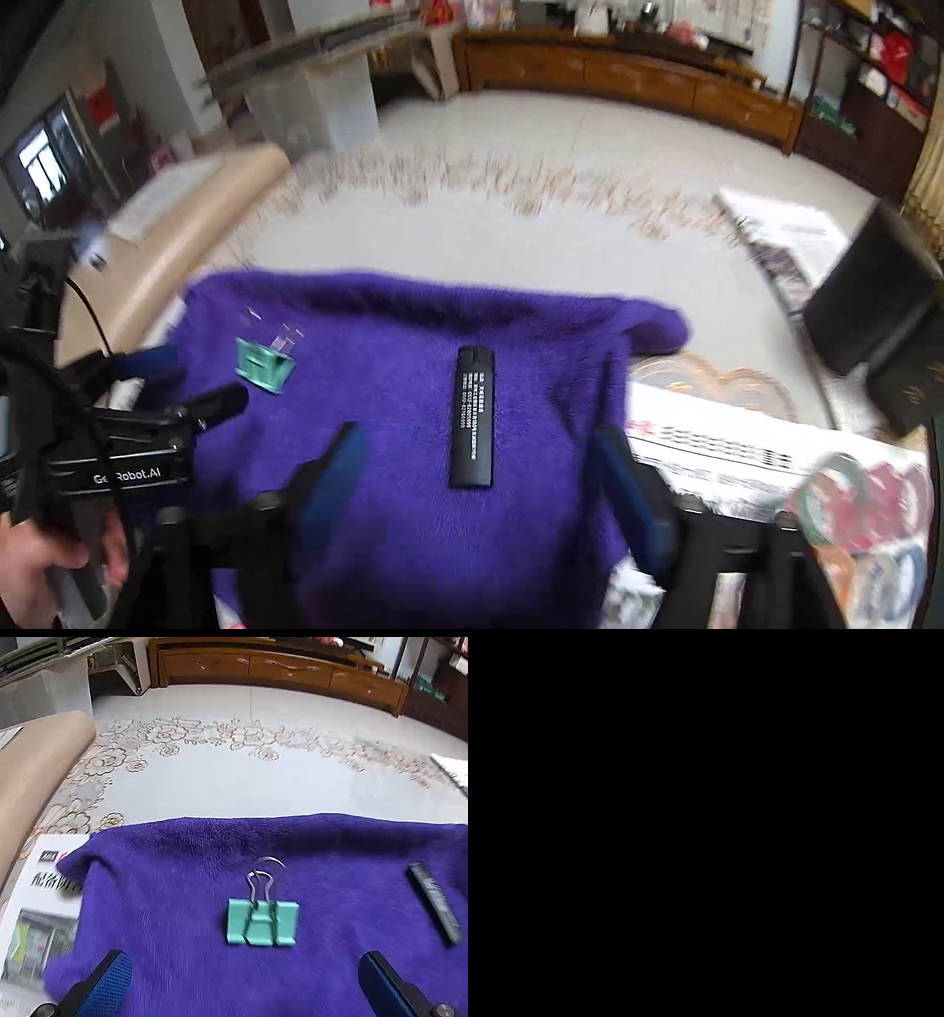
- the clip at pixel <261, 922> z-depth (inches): 6.0
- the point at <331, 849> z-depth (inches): 7.7
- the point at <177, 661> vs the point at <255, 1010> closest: point at <255, 1010>
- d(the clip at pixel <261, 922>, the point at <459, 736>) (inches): 109.7
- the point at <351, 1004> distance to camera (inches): 5.0
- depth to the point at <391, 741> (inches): 54.4
